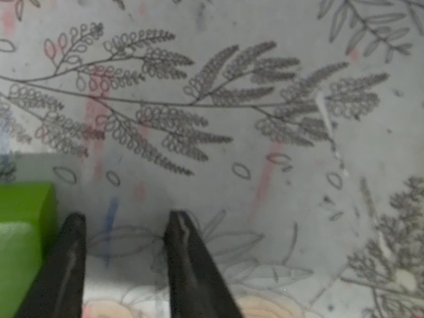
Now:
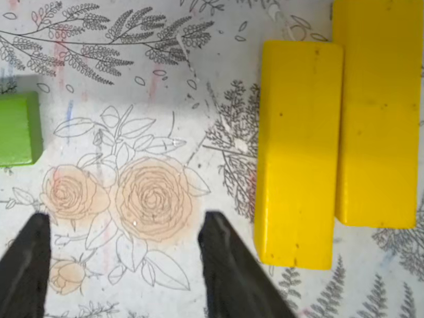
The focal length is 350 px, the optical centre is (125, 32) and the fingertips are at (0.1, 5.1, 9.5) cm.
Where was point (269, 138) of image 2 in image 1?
out of view
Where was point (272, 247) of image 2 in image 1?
out of view
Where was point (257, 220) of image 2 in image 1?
out of view
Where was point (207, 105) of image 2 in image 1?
[357, 215]
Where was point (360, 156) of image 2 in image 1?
out of view
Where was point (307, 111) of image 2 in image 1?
out of view
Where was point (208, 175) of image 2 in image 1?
out of view
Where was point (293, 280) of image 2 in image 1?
out of view
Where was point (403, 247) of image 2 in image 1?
out of view
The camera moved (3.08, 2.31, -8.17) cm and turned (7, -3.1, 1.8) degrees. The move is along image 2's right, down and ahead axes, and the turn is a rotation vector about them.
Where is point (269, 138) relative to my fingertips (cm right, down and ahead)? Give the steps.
Same point in image 1: out of view, so can't triangulate
Depth by eye ≈ 15.1 cm
Right of the camera ≈ 6.2 cm
Down from the camera ≈ 4.3 cm
Offset = (right, down, depth) - fingertips = (6.2, 4.3, 15.1) - (0.1, 5.1, 9.5) = (6.1, -0.8, 5.6) cm
Between the fingers? no
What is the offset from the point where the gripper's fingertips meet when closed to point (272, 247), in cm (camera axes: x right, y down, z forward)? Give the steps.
Same point in image 1: out of view, so can't triangulate
Depth by eye ≈ 15.2 cm
Right of the camera ≈ 6.4 cm
Down from the camera ≈ 8.7 cm
Offset = (right, down, depth) - fingertips = (6.4, 8.7, 15.2) - (0.1, 5.1, 9.5) = (6.3, 3.6, 5.7) cm
Between the fingers? no
